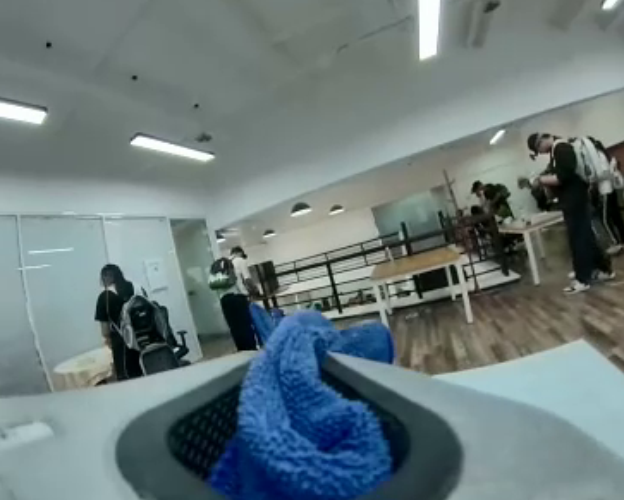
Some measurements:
Query: depth of the surface at <490, 93>
Result: approximately 2.96 m
Query: Does the surface at <422, 131> lie farther from the camera than the surface at <81, 60>? Yes or no?
Result: yes
Query: Quick one: depth of the surface at <116, 69>?
Result: approximately 2.02 m
Query: i need the depth for the surface at <523, 109>
Result: approximately 2.83 m
